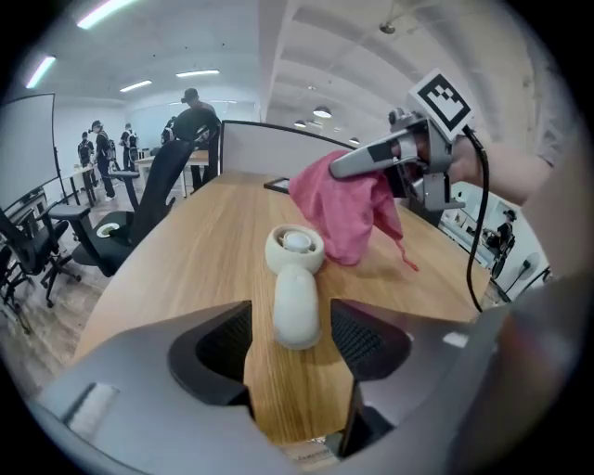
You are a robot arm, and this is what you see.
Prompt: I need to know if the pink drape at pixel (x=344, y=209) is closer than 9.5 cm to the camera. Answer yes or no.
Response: no

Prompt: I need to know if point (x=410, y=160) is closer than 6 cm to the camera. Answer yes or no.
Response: no

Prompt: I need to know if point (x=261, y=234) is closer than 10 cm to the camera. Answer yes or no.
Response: no

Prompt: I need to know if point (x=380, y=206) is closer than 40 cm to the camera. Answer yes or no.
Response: yes

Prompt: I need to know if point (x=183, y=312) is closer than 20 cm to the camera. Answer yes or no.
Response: yes

